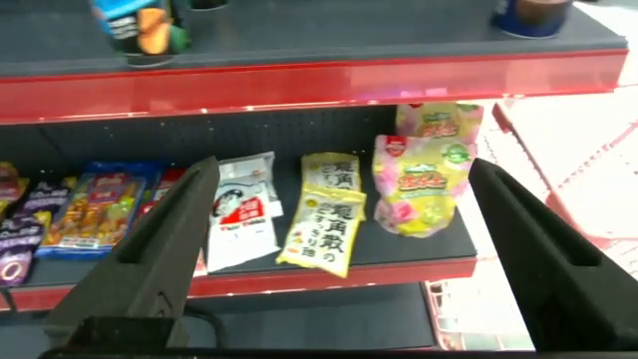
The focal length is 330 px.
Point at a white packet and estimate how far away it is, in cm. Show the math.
Pixel: (242, 238)
Edge pixels: (228, 178), (243, 262)
Apparent span = sqrt((243 - 228)**2 + (262 - 178)**2) = 85 px
Actual span ~ 17.5 cm
Depth = focal length * actual span / apparent span = 330 * 17.5 / 85 = 67.9 cm
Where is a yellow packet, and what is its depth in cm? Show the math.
Pixel: (322, 233)
Edge pixels: (293, 221), (355, 236)
Apparent span = sqrt((355 - 293)**2 + (236 - 221)**2) = 64 px
Actual span ~ 12.5 cm
Depth = focal length * actual span / apparent span = 330 * 12.5 / 64 = 64.5 cm
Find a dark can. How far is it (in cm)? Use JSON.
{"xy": [525, 18], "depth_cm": 30.9}
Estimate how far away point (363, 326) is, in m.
0.925
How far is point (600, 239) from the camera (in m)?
0.419
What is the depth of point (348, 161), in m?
0.757
